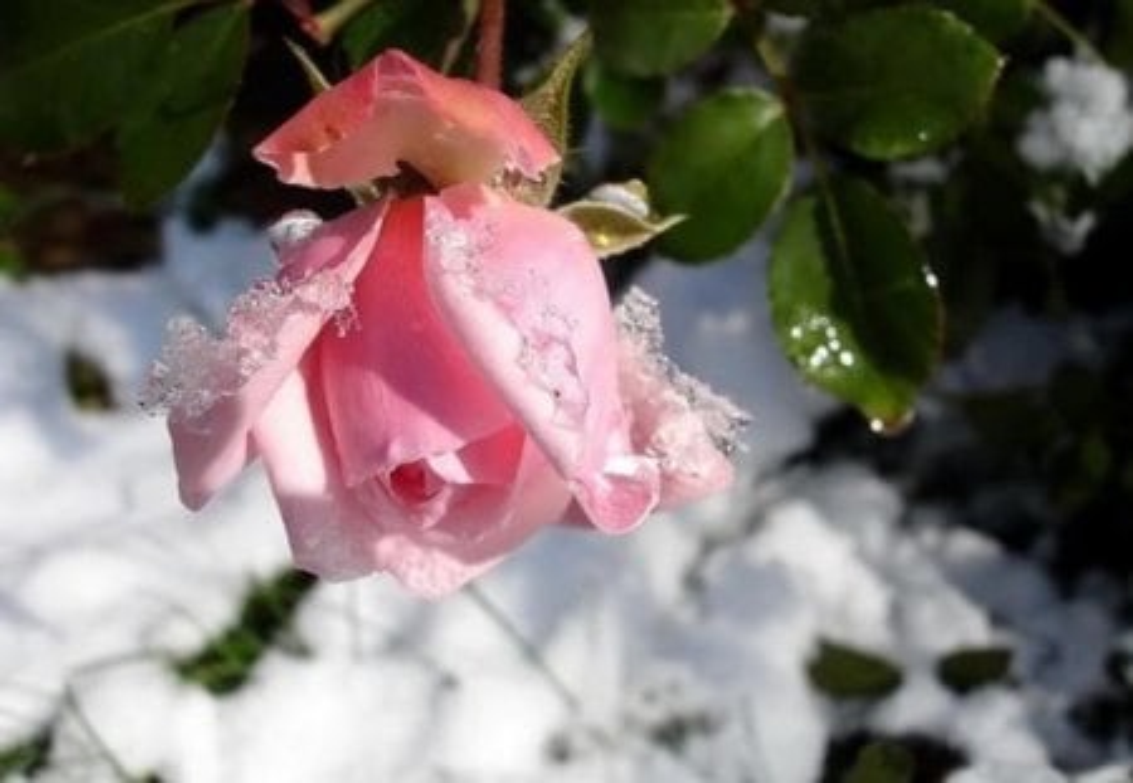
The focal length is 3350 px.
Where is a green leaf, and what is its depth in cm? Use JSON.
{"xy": [854, 300], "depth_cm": 46.2}
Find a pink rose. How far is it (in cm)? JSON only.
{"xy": [436, 356], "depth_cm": 34.1}
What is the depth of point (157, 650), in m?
0.560
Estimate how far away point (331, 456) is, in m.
0.350
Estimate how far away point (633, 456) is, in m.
0.348
